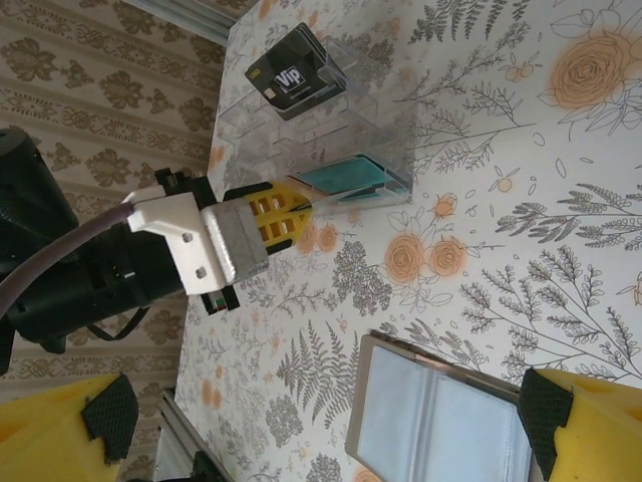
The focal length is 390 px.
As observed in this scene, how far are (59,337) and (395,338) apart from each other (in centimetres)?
23.8

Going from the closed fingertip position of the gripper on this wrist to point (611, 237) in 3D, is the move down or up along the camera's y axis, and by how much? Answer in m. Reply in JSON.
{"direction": "up", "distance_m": 0.037}

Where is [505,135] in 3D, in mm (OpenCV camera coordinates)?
(122, -71, 263)

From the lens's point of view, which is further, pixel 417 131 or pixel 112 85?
pixel 112 85

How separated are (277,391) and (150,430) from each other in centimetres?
46.3

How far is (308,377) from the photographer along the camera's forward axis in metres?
0.402

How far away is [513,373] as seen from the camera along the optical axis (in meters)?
0.239

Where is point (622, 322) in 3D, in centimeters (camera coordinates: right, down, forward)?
(15.3, 4.2, 19.8)

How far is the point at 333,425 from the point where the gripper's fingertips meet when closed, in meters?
0.300

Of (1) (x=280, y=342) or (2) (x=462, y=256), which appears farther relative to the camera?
(1) (x=280, y=342)

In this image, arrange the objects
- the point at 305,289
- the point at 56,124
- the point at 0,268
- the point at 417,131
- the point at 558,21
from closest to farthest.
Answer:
1. the point at 0,268
2. the point at 558,21
3. the point at 417,131
4. the point at 305,289
5. the point at 56,124

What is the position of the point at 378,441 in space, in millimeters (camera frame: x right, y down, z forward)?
(43, 157, 305)

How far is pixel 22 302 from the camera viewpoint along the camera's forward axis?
0.737ft

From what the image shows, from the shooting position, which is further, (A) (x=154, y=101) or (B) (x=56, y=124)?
(A) (x=154, y=101)

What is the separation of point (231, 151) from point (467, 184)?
46.2 cm

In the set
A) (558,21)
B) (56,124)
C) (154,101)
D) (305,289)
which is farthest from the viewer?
(154,101)

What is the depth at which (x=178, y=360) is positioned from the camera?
77.7 cm

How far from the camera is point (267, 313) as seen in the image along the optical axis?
485mm

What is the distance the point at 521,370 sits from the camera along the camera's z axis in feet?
0.772

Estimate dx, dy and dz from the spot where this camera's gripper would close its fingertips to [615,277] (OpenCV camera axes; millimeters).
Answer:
(151, -16, 110)

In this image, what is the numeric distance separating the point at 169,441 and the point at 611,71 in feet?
2.627

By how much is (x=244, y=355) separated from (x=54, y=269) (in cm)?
32.2

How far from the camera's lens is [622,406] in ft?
0.232

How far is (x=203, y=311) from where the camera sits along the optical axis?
0.654 metres

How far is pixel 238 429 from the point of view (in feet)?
1.658

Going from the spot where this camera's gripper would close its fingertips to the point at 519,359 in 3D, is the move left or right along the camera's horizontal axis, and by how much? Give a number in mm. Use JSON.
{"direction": "right", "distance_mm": 118}

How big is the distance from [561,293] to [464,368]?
0.081m
